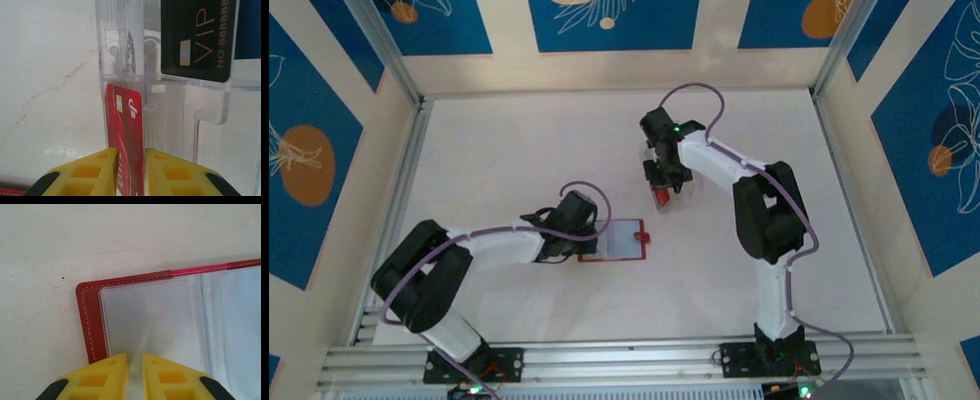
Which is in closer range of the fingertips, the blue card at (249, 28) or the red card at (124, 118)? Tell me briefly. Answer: the red card
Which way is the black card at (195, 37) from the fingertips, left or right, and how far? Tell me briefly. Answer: Roughly 2.4 centimeters to the right.
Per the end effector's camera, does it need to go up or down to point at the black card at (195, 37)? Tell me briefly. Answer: Up, in the image.
